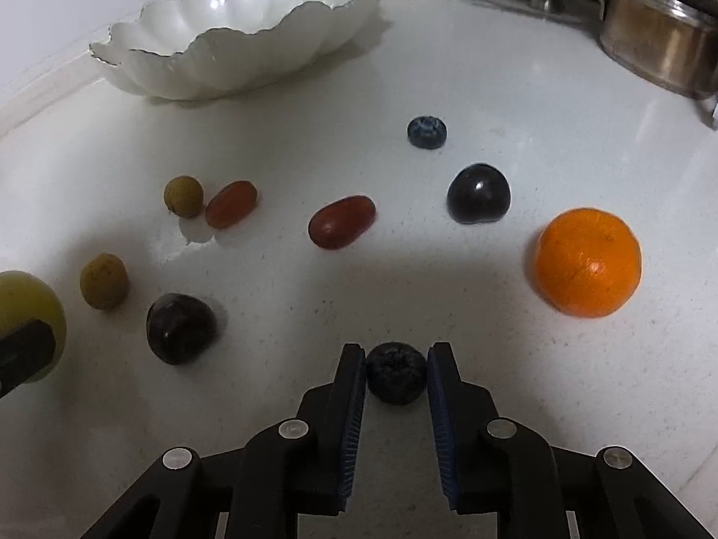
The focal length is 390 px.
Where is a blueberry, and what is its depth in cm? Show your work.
Pixel: (396, 373)
Edge pixels: (396, 341), (396, 405)
Size in the image = 405 - 341 = 64 px
True size: about 2.0 cm
Depth = focal length * true size / size in the image = 390 * 2.0 / 64 = 12.2 cm
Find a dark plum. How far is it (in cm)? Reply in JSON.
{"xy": [180, 327], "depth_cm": 12.6}
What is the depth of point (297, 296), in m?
0.159
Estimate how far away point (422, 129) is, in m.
0.213
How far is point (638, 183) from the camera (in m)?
0.204
